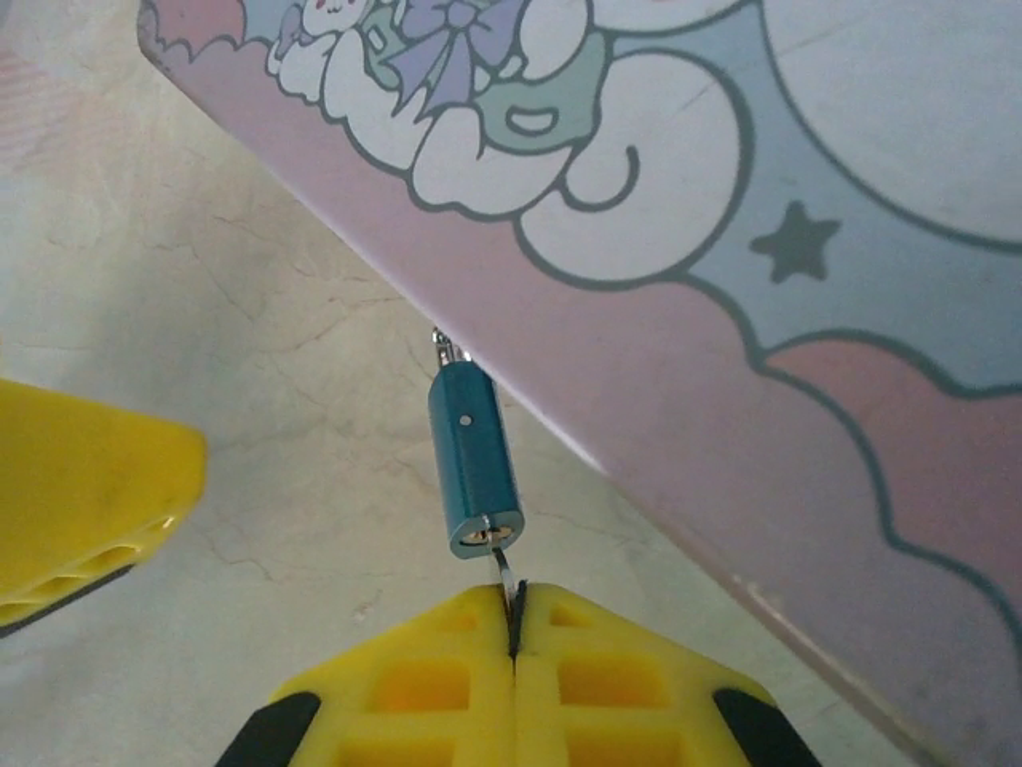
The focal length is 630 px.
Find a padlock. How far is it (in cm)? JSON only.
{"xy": [471, 456], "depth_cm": 8.8}
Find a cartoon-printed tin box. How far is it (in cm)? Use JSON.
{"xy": [719, 208], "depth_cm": 4.7}
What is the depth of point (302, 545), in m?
0.172
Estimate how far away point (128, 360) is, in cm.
24.8
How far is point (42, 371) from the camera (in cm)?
29.1
